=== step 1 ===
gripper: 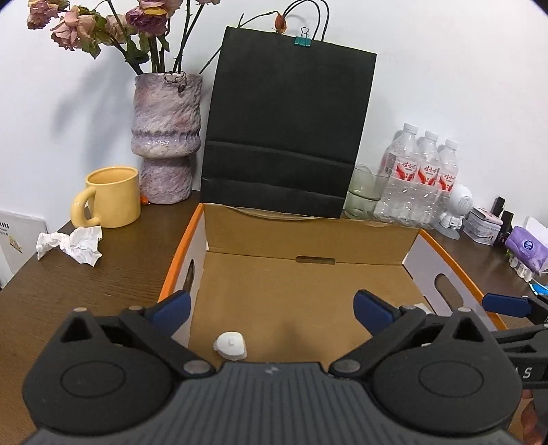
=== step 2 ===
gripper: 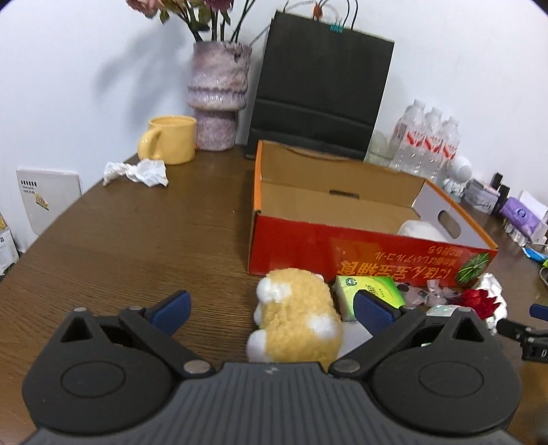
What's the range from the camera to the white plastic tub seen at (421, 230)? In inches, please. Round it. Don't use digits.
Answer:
twelve inches
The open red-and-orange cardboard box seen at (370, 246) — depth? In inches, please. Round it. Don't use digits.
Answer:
nine inches
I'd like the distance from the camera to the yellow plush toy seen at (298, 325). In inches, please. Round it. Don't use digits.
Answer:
six inches
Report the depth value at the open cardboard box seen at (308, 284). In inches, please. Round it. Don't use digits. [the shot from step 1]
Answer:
twelve inches
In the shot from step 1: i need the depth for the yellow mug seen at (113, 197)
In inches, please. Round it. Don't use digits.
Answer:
thirteen inches
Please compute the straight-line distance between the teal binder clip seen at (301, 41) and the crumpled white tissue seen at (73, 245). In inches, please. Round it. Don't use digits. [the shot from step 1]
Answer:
eighteen inches
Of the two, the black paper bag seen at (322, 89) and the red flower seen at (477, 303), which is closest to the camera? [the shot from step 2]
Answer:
the red flower
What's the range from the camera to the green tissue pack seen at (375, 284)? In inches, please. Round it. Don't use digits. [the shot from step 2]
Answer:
nine inches
